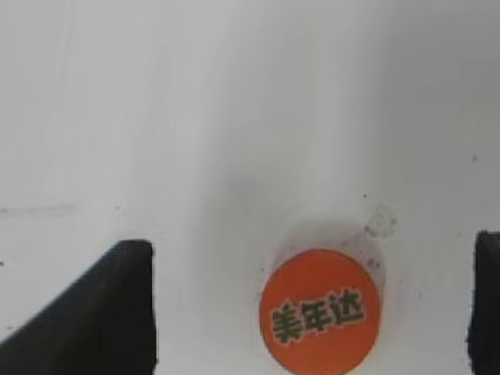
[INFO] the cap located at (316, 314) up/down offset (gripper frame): down 24 mm
